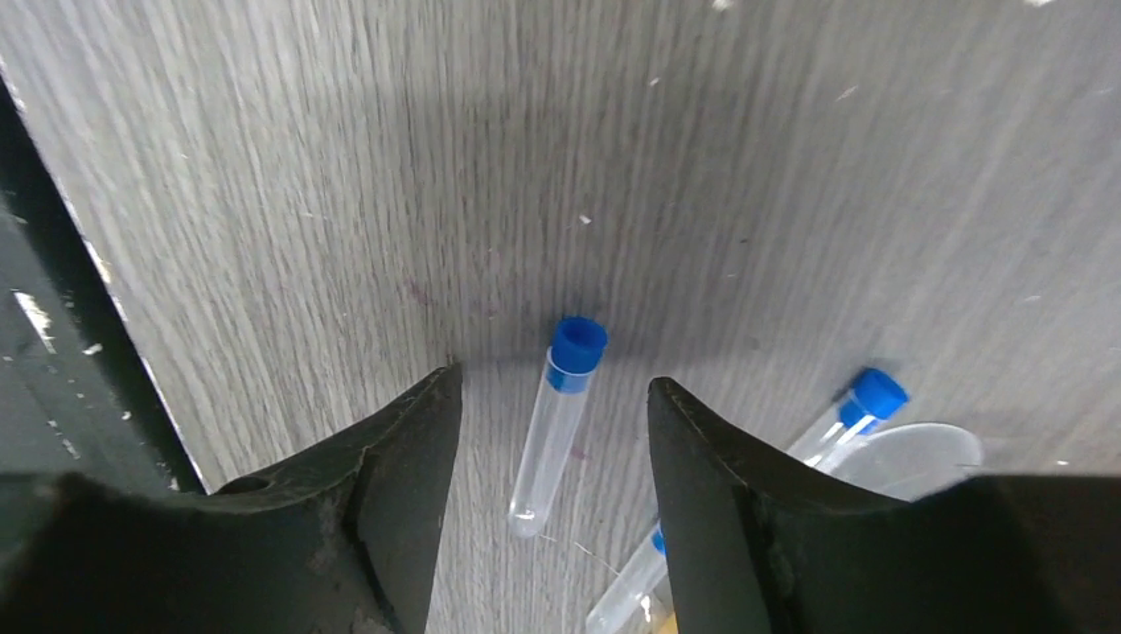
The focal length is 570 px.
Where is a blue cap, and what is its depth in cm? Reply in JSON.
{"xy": [578, 336], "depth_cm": 14.2}
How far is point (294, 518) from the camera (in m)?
0.059
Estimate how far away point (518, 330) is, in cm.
14.5
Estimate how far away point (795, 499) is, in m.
0.068
